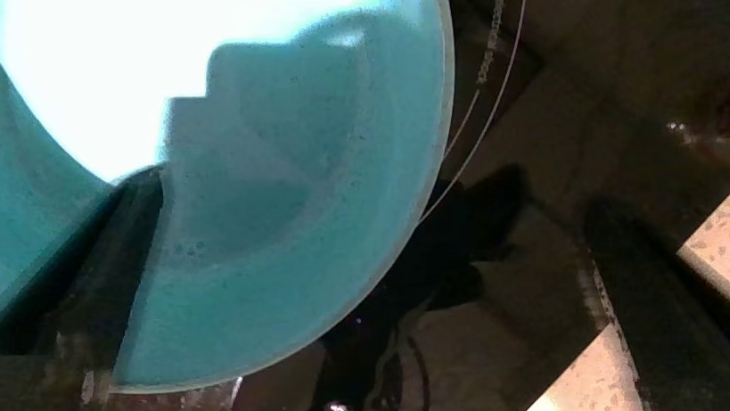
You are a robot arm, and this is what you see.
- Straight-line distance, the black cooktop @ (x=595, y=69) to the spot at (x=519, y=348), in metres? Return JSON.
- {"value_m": 0.080}
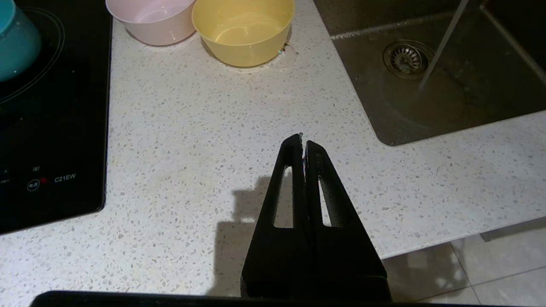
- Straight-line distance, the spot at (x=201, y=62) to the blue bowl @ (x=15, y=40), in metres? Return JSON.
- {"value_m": 0.227}
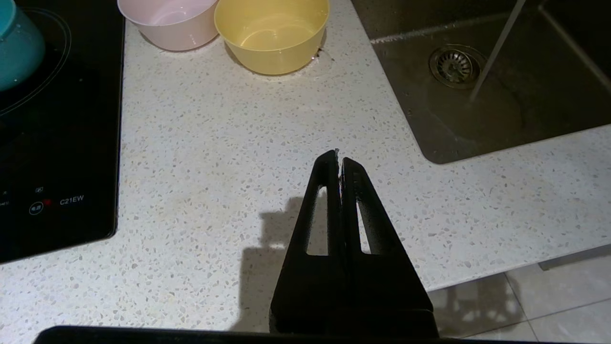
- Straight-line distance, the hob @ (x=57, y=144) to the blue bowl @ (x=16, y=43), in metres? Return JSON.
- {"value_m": 0.132}
